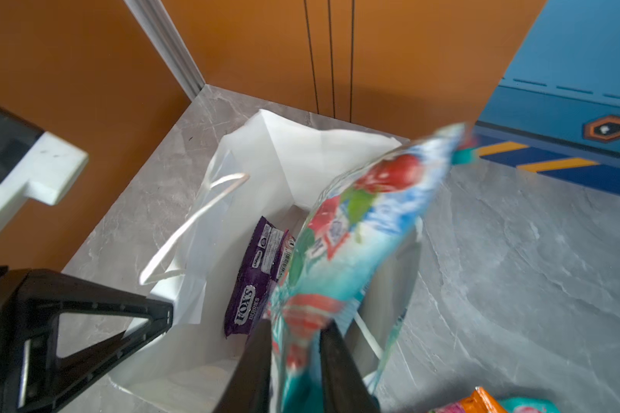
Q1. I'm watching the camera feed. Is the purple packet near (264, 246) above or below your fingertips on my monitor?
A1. In the picture, the purple packet near (264, 246) is above the fingertips.

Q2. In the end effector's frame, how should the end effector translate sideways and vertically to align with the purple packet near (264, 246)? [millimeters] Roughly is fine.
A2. Go 42mm to the left and 119mm down.

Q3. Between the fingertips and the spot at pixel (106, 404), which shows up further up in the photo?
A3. The fingertips are further up in the photo.

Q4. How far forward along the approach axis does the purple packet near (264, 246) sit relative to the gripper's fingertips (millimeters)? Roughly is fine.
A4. I'd say 192mm.

